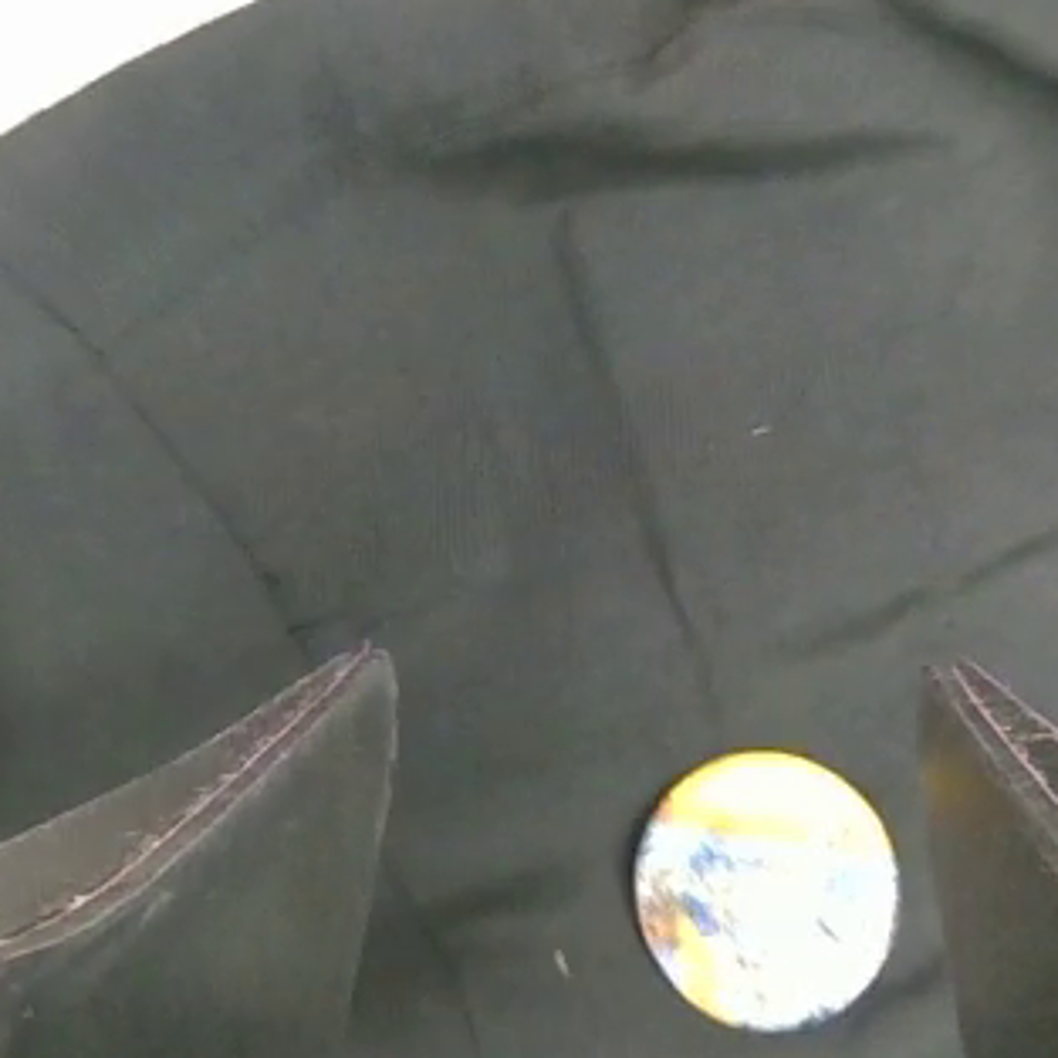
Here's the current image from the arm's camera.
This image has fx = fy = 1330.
### To tow the brooch toward the nearer side edge of the picture, do you pull it left? Format: JSON
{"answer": "no"}

### To centre the brooch in the shot, which way should the camera pan, left or right? Format: JSON
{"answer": "right"}

